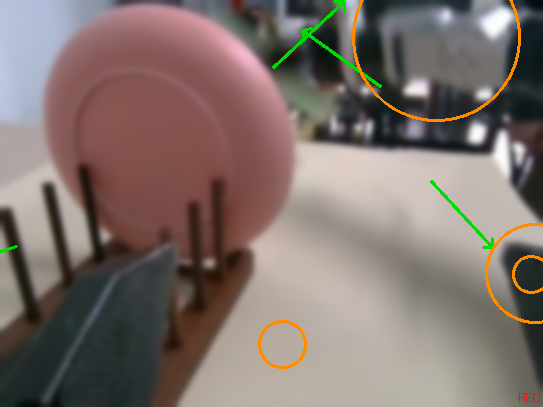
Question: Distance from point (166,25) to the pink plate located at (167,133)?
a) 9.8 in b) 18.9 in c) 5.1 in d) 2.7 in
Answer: d) 2.7 in

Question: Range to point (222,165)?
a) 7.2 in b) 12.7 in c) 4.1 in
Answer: b) 12.7 in

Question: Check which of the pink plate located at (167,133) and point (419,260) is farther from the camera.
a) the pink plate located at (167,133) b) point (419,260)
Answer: b) point (419,260)

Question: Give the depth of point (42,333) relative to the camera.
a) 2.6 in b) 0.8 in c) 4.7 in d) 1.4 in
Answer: a) 2.6 in

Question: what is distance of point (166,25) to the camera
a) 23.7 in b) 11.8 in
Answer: b) 11.8 in

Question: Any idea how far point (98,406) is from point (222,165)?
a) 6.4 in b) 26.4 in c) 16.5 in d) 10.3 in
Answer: d) 10.3 in

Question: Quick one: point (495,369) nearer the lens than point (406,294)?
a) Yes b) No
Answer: a) Yes

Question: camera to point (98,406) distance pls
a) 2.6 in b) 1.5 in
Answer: a) 2.6 in

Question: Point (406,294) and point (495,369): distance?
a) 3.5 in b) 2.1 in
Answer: a) 3.5 in

